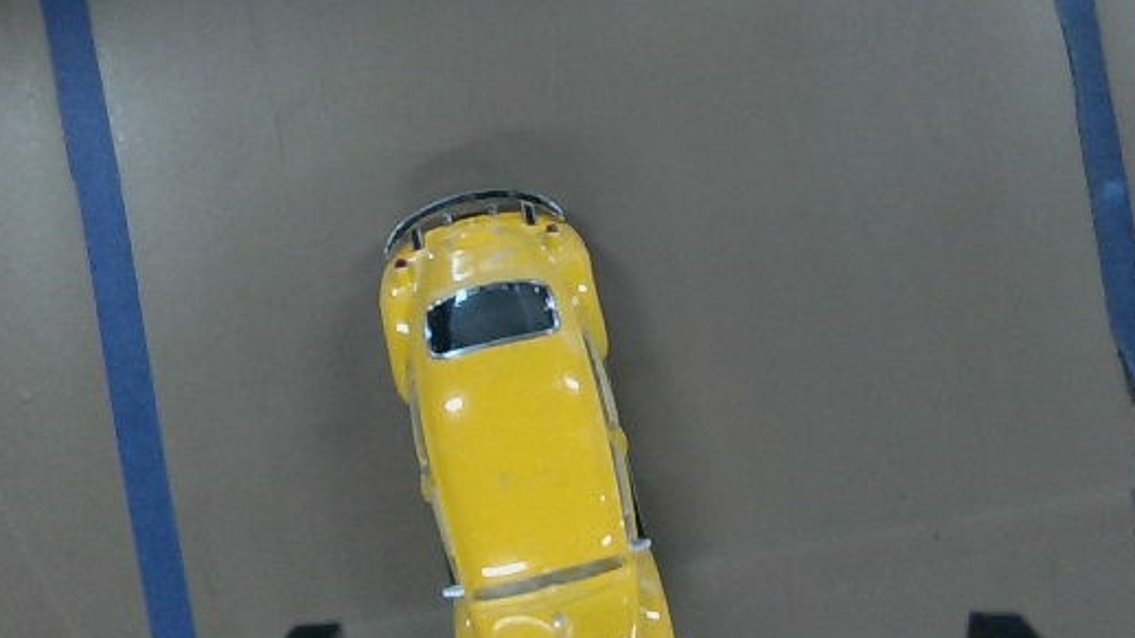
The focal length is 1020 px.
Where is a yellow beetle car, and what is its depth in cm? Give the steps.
Pixel: (489, 301)
Edge pixels: (424, 493), (625, 447)
Size in pixels = √((625 − 424)² + (493 − 447)²) = 206 px
Real size ≈ 4.3 cm
Depth = focal length × real size ÷ size in pixels = 1020 × 4.3 ÷ 206 = 21.3 cm
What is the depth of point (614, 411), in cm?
22.2
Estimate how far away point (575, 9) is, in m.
0.244
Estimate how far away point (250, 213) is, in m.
0.240
